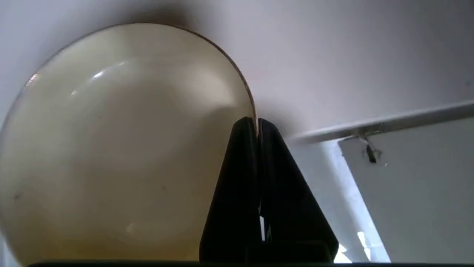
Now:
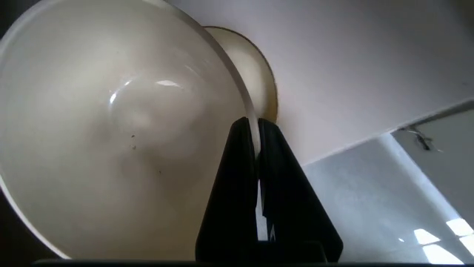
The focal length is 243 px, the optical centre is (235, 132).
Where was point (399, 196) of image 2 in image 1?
[327, 204]
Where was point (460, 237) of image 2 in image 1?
[365, 248]
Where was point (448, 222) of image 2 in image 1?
[359, 233]
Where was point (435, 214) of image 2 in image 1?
[352, 225]
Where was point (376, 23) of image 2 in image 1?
out of view
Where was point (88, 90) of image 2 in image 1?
out of view
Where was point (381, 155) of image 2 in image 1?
[320, 162]
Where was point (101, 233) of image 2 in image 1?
out of view
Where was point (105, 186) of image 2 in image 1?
out of view
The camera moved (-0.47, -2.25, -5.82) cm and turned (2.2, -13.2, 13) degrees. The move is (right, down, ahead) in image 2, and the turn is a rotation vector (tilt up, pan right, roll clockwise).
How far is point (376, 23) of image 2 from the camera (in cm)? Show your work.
In image 1: out of view, so can't triangulate
Estimated depth ≈ 20.3 cm
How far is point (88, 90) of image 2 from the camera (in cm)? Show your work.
In image 1: out of view, so can't triangulate
Estimated depth ≈ 18.3 cm
